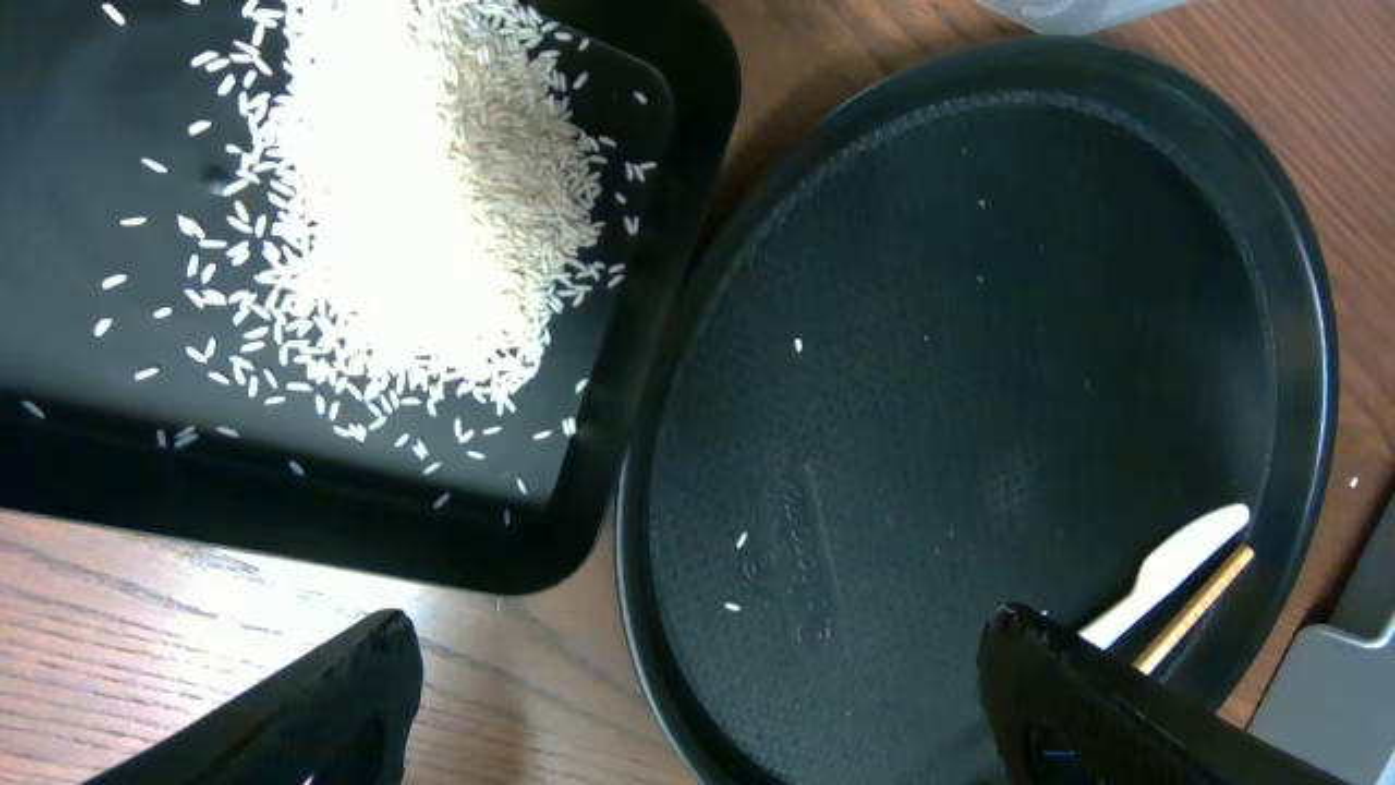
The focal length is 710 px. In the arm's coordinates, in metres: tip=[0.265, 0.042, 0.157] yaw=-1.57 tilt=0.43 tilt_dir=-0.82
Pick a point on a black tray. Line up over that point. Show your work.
Black tray: pixel (103, 94)
Going straight down, the gripper lands at: (553, 412)
Offset right in the picture ≈ -0.123 m
Offset up in the picture ≈ 0.096 m
Picture right, in the arm's axes = (cos(yaw), sin(yaw)) = (cos(-1.57), sin(-1.57)) = (0.001, -1.000)
Picture up, in the arm's axes = (-sin(yaw), cos(yaw)) = (1.000, 0.001)
Move = offset right * picture right + offset up * picture up = -0.123 * (0.001, -1.000) + 0.096 * (1.000, 0.001) = (0.096, 0.123) m
New position = tip + move = (0.265, 0.042) + (0.096, 0.123) = (0.361, 0.165) m
Distance to move = sqrt(0.096^2 + 0.123^2) = 0.156 m
Lined up before the move (within 0.02 m)? 0.156 >= 0.02, so no
